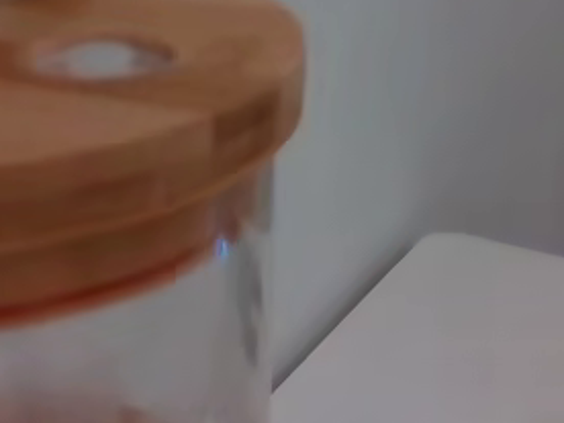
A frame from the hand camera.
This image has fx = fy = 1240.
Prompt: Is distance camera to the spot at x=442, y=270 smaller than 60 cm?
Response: no

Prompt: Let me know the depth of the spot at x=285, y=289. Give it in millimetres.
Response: 638 mm

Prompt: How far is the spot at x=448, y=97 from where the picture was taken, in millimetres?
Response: 783 mm

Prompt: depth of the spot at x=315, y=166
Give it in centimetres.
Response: 63.4 cm

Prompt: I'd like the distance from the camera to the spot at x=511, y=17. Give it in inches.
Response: 33.7 in

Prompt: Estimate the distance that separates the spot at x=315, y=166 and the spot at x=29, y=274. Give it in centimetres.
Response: 43.8 cm

